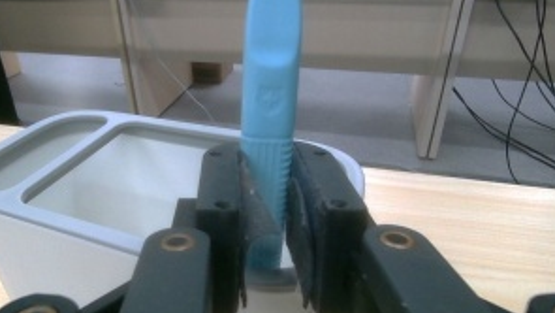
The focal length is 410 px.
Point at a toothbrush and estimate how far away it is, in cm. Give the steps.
Position in the image: (273, 31)
Endpoints: (243, 94), (296, 97)
Size in pixels = √((296 - 243)² + (97 - 94)²) = 53 px
True size ≈ 1.2 cm
Distance from the camera = focal length × true size / size in pixels = 410 × 1.2 / 53 = 9.3 cm
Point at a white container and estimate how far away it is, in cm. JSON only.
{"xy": [74, 189], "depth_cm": 17.9}
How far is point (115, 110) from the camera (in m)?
1.979
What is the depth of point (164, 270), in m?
0.062
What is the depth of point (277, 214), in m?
0.096
